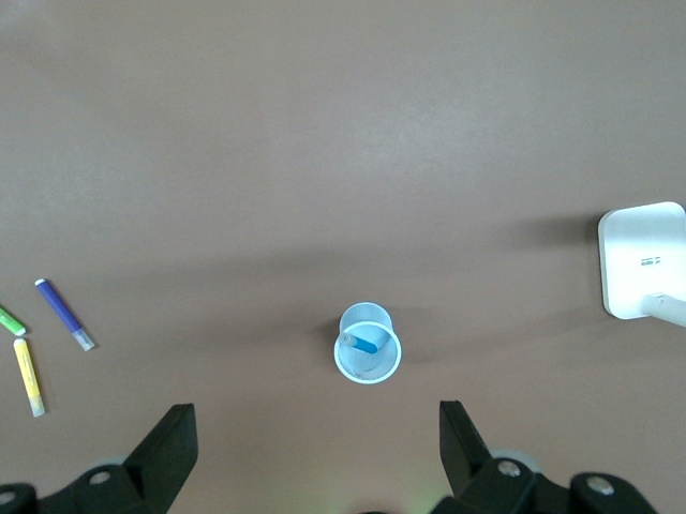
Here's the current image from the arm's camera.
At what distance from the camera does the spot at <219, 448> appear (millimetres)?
691 mm.
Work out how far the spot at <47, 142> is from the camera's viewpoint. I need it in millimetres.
614 mm.
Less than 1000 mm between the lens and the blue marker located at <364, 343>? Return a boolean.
True
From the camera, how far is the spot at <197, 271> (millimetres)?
642 mm.
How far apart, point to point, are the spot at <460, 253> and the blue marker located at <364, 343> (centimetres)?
20 cm.
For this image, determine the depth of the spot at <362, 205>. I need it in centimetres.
62 cm.
